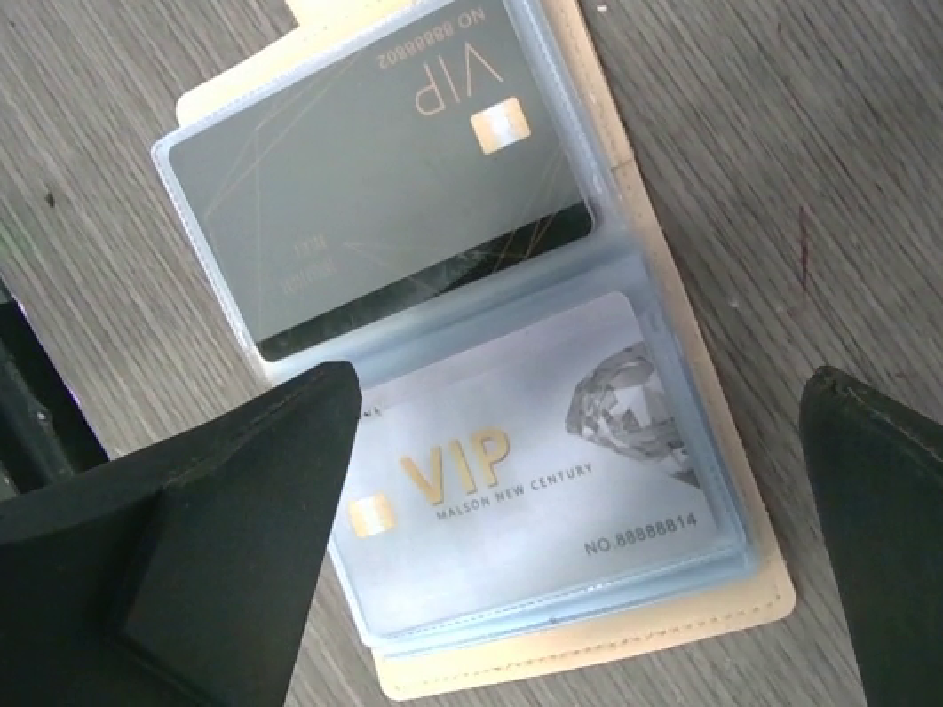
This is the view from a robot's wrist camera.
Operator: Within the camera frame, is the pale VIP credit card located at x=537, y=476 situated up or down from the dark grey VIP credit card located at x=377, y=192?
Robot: Down
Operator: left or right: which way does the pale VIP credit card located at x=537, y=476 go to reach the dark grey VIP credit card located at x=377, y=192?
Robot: Left
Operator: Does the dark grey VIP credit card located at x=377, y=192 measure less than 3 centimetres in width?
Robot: No
